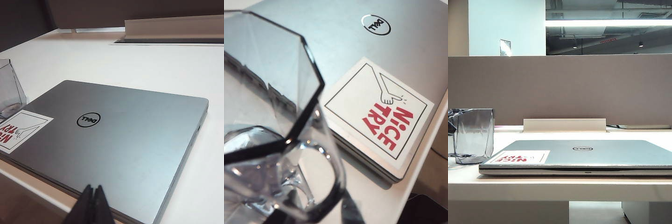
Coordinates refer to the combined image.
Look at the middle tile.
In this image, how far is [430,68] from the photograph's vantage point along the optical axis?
24.8cm

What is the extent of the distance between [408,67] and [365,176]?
0.446 ft

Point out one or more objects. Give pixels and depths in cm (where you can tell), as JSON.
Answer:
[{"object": "cup", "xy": [266, 153]}, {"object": "laptop", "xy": [383, 60], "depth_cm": 23.8}]

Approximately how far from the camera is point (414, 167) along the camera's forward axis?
186mm

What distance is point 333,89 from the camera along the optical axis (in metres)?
0.200

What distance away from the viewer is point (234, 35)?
21.2 centimetres

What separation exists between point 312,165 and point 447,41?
25.2cm

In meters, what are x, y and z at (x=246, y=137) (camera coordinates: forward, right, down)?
(0.170, -0.071, 0.021)

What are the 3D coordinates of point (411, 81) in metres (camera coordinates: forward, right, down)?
(0.229, 0.082, -0.033)

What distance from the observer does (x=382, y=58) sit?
0.239 m

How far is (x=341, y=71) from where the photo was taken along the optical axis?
0.704 feet

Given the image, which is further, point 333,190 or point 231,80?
point 231,80

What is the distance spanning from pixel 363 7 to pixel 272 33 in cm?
13.6

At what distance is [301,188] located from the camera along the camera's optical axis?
0.529 ft

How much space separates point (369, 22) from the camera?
0.272 m

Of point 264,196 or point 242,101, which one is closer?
point 264,196

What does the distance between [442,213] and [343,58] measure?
906 millimetres

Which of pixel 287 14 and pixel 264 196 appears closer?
pixel 264 196
